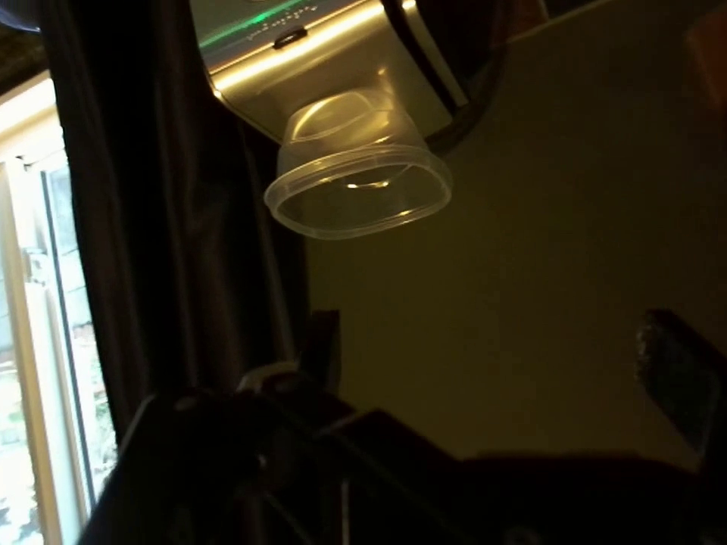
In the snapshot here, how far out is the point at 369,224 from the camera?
0.574 m

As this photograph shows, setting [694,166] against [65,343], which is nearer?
[694,166]

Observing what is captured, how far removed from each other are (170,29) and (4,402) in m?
0.803

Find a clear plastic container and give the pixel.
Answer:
(355, 163)

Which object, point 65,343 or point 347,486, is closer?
point 347,486

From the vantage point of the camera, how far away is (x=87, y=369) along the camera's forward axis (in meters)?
0.944

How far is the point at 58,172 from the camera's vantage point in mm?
1005

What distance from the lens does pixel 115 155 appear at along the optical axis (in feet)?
2.000

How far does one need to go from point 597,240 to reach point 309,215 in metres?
0.286

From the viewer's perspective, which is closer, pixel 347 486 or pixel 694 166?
pixel 347 486

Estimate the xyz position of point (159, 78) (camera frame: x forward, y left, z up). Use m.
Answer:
(0.608, 0.219, 0.209)

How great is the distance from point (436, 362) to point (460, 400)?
49 millimetres

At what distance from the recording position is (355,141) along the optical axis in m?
0.462

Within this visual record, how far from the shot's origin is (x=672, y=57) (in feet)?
1.696

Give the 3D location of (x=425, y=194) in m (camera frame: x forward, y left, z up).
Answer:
(0.533, -0.060, 0.075)

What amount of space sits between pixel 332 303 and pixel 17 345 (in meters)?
0.606

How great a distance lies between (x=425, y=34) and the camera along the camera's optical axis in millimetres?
459

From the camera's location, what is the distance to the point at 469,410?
0.604m
